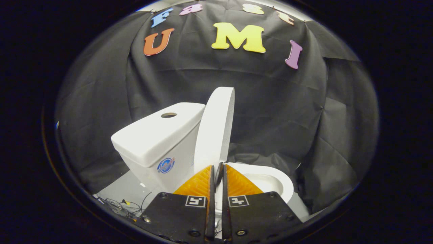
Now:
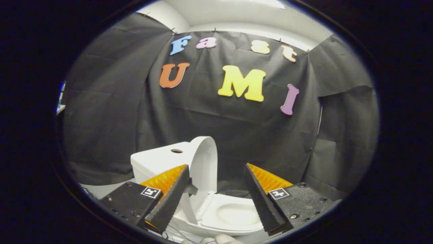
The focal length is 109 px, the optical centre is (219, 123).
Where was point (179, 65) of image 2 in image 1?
[163, 32]
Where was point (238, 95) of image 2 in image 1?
[235, 46]
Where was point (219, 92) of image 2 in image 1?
[213, 46]
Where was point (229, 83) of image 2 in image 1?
[223, 37]
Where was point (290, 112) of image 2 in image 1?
[296, 66]
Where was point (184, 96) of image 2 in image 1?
[173, 57]
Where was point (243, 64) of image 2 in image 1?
[236, 21]
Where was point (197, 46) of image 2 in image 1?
[180, 13]
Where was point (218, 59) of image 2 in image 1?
[207, 19]
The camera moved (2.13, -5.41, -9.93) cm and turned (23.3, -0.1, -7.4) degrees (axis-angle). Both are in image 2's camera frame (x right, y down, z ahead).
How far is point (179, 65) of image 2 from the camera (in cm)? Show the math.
Same point in image 1: (163, 32)
Lens distortion: too large to triangulate
Estimated depth ≈ 98.0 cm
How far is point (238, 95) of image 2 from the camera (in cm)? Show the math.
Same point in image 1: (235, 46)
Lens distortion: too large to triangulate
Estimated depth ≈ 91.1 cm
